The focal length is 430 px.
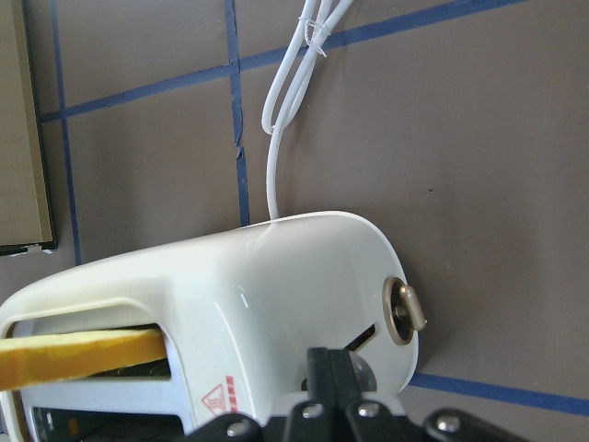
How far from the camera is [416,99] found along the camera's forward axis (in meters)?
0.277

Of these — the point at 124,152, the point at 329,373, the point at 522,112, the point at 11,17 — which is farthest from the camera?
the point at 11,17

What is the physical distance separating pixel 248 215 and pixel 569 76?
0.778ft

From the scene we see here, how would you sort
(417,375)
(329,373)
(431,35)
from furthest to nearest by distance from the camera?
(417,375)
(431,35)
(329,373)

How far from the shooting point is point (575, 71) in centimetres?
23.2

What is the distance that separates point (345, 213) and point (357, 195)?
1.6 cm

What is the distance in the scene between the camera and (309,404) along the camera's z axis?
116 millimetres

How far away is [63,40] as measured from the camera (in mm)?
459

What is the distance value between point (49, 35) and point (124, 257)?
1.295ft

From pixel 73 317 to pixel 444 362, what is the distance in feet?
0.741

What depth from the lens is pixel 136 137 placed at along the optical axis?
1.361 ft

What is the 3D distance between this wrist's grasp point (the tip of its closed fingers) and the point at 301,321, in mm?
26

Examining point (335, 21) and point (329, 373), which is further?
point (335, 21)

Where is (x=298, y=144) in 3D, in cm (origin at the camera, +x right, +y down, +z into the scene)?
(0.2, -5.8, 32.4)

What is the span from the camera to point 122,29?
1.345ft

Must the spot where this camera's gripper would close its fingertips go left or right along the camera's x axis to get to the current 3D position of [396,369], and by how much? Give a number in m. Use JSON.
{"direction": "right", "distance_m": 0.044}

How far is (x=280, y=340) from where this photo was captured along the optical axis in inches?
6.62

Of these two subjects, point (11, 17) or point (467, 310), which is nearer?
point (467, 310)

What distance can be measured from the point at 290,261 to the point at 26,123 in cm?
43.3

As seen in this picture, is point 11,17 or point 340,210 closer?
point 340,210

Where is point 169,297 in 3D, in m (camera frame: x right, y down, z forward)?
(-0.052, 0.032, 0.177)

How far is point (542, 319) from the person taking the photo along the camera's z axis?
0.252 metres

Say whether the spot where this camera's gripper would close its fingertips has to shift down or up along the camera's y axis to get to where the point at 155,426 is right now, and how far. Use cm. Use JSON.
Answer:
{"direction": "down", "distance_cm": 6.5}

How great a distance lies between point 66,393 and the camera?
23.3 centimetres

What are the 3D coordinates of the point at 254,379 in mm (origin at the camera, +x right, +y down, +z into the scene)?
(-16, 60, 161)

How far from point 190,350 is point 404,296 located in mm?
128

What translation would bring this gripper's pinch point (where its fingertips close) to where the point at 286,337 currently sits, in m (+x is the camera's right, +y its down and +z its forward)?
(-0.016, -0.011, 0.010)
